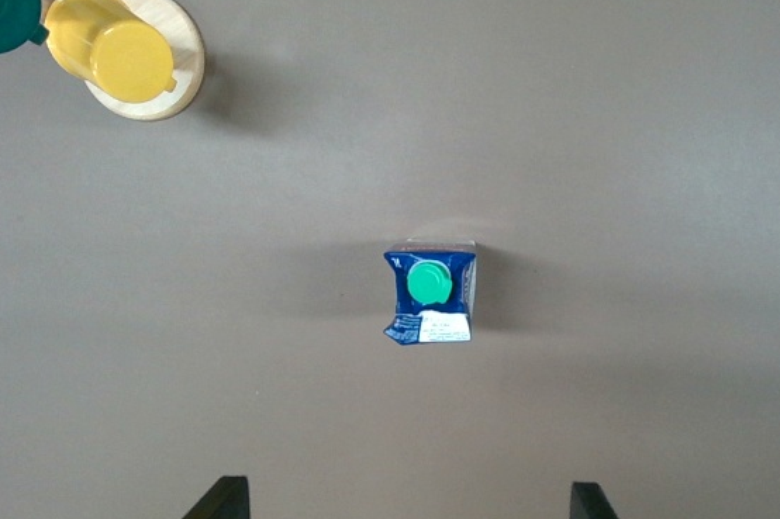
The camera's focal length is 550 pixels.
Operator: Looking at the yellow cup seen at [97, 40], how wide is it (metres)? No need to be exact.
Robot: 0.07 metres
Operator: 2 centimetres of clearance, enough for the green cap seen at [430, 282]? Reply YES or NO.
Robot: NO
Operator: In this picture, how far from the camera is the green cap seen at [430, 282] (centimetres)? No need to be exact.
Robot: Maybe 41 centimetres.
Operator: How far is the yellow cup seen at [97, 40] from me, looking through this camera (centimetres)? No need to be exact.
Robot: Maybe 42 centimetres.
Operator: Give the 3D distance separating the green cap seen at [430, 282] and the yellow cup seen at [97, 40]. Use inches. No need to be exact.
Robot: Close to 13 inches.
